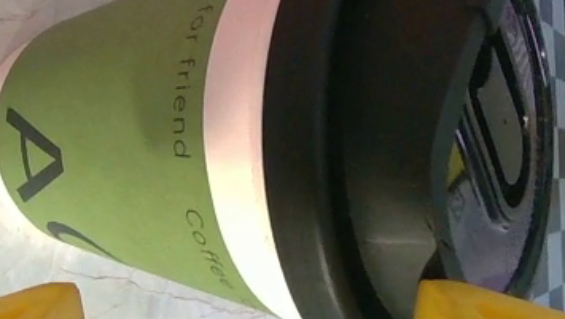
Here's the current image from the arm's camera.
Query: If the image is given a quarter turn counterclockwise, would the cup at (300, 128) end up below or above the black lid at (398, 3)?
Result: below
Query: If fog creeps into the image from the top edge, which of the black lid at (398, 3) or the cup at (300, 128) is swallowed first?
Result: the black lid
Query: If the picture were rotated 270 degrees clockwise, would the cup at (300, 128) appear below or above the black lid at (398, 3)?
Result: below
